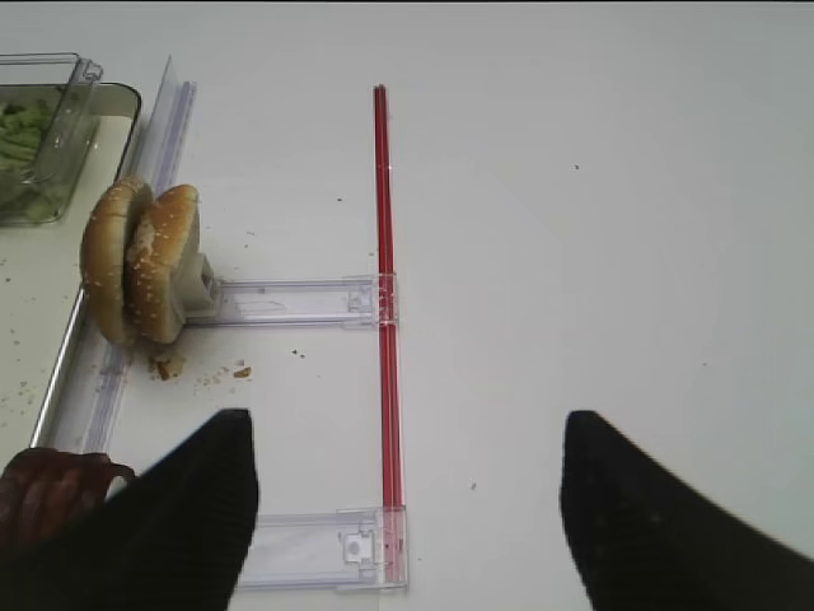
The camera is 33 cm above the work surface.
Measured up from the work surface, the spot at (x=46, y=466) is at 6 cm.
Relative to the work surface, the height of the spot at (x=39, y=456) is 6 cm.
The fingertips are 22 cm off the work surface.
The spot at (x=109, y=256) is 9 cm above the work surface.
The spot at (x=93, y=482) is 6 cm above the work surface.
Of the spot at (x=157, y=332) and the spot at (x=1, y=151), the spot at (x=1, y=151) is lower.
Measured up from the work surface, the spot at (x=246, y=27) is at 0 cm.
